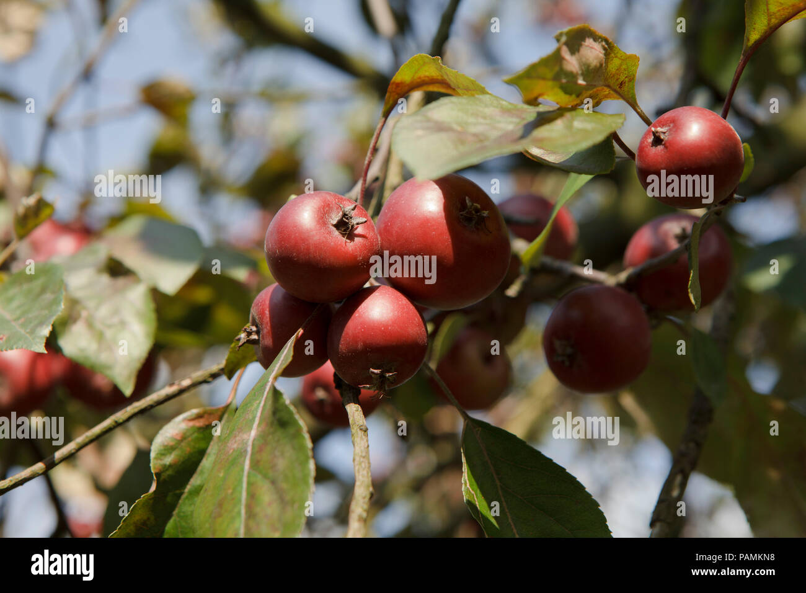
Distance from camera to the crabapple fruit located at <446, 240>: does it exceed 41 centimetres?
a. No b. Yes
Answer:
a
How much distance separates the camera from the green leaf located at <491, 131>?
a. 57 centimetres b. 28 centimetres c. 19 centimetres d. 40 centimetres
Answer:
b
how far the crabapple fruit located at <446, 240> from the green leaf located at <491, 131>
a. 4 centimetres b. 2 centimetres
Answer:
a
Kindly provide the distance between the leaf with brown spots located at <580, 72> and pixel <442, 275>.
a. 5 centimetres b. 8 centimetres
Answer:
b
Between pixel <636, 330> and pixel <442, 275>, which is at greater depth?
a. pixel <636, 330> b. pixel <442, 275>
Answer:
a
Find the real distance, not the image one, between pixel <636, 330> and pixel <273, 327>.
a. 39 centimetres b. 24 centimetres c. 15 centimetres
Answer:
c
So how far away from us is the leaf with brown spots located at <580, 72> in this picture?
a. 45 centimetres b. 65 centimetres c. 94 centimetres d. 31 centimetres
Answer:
d
